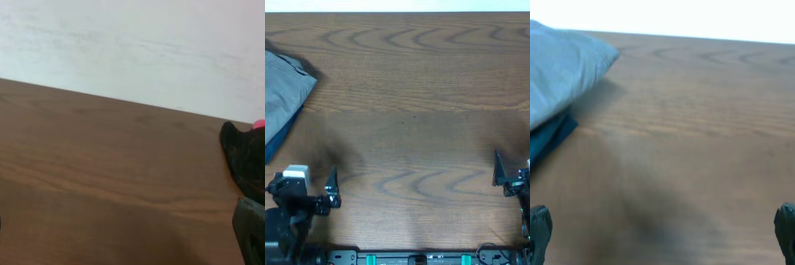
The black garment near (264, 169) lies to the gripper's right.
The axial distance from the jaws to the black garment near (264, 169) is 27 cm.
